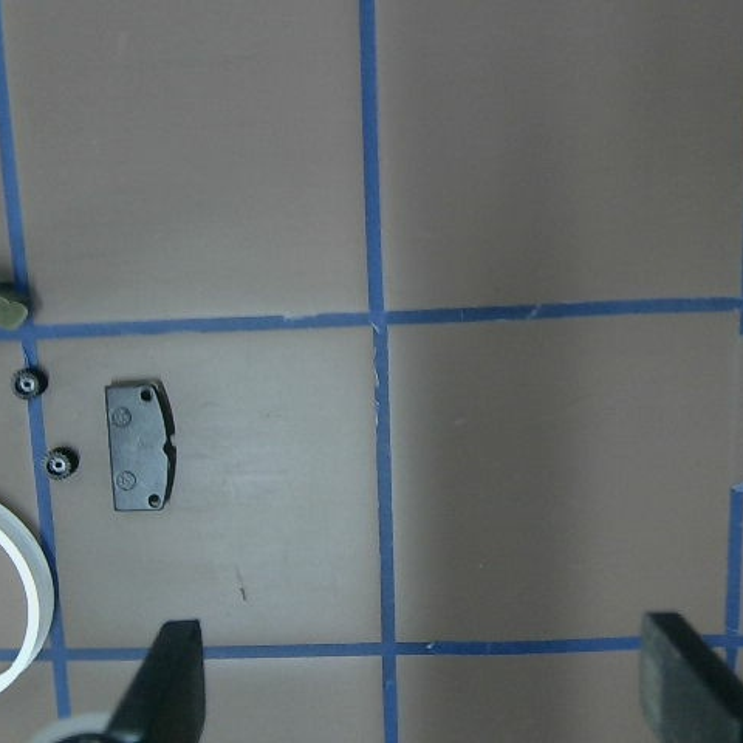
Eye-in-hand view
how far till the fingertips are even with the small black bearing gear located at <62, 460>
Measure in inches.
13.0
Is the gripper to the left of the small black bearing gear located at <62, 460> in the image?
No.
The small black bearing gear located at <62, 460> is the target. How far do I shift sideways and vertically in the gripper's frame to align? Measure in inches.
left 8.5, down 1.5
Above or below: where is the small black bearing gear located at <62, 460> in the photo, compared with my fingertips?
Above.
